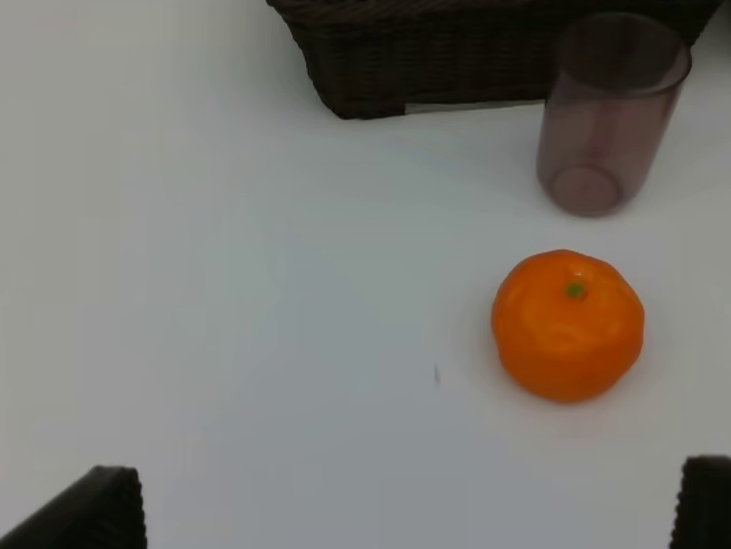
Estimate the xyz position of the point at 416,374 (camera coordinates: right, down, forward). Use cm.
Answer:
(2.7, 5.3, 43.5)

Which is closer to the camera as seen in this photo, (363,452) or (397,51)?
(363,452)

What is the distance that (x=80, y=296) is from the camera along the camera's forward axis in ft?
1.545

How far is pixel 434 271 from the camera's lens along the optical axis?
1.559 ft

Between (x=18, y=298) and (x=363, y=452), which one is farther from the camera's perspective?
(x=18, y=298)

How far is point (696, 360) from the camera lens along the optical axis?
436mm

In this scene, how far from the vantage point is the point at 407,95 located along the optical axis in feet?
1.765

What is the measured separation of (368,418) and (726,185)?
10.66 inches

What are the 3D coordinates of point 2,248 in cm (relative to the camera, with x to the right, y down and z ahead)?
(-21.5, -1.5, 49.3)

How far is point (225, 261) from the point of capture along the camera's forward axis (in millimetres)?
483

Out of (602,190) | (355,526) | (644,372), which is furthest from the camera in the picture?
(602,190)

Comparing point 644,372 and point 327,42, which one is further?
point 327,42

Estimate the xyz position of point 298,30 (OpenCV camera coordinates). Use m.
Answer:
(-0.039, -0.144, 0.489)

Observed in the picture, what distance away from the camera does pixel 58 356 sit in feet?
1.470

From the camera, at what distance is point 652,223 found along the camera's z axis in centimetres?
49.3

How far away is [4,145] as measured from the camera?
543 mm

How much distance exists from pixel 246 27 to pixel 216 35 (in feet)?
0.074

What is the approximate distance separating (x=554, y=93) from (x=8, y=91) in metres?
0.371

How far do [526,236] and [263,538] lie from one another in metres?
0.229

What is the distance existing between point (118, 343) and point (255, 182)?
5.27 inches

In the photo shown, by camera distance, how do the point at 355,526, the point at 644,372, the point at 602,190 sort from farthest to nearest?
the point at 602,190, the point at 644,372, the point at 355,526

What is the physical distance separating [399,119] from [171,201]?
0.523 ft

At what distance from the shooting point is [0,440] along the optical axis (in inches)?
16.53
